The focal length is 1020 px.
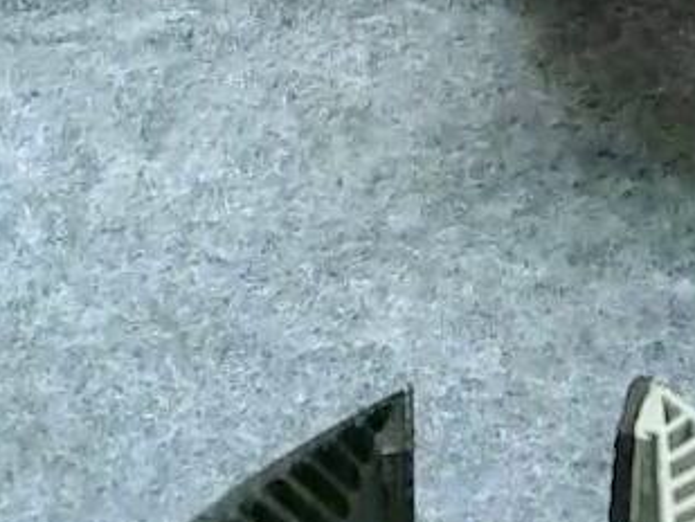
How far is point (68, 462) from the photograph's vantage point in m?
0.15

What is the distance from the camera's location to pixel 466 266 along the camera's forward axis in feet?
0.48

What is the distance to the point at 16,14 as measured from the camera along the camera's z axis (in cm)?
17.3

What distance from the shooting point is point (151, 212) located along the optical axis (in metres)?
0.16

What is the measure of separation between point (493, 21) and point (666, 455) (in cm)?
7.5

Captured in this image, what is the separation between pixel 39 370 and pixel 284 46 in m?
0.06

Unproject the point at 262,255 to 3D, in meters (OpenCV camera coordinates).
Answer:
(-0.013, -0.001, 0.153)

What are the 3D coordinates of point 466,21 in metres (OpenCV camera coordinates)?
(0.018, -0.037, 0.156)

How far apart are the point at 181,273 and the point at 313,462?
5.2 centimetres

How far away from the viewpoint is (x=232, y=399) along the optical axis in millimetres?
149

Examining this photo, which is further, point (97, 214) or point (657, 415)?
point (97, 214)

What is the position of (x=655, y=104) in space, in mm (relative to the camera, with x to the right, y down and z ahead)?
(45, -23, 146)

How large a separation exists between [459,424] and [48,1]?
96 mm

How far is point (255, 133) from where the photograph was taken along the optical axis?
0.16 m

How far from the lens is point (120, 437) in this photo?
0.494 ft

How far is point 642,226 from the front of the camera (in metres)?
0.14

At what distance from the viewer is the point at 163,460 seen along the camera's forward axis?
148 millimetres

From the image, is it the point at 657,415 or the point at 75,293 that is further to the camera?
the point at 75,293

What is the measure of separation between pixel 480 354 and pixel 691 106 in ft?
0.16

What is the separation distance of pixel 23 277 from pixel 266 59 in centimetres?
5.0
